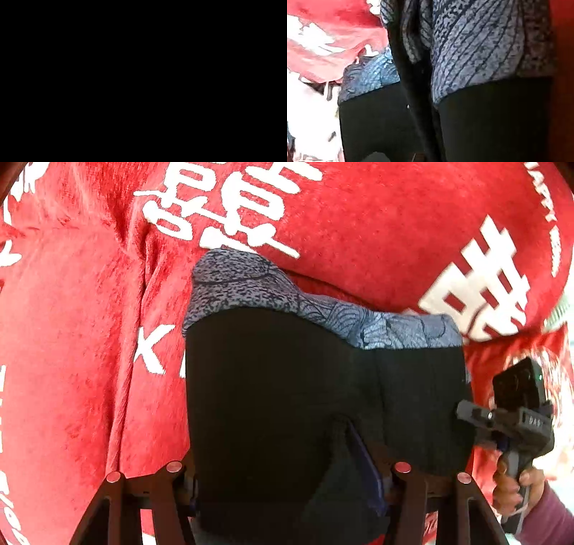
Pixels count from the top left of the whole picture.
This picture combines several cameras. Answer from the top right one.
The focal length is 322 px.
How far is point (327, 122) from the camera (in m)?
1.18
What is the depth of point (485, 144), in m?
0.09
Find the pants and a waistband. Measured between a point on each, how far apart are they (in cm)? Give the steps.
Pants: pixel (499, 143), depth ≈ 8.8 cm
Waistband: pixel (488, 18), depth ≈ 8.5 cm
Difference across the image ≈ 3.4 cm
Depth difference = 8.8 - 8.5 = 0.3 cm
Total distance = √(difference across the image² + depth difference²) = √(3.4² + 0.3²) = 3.4 cm
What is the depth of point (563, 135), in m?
0.20
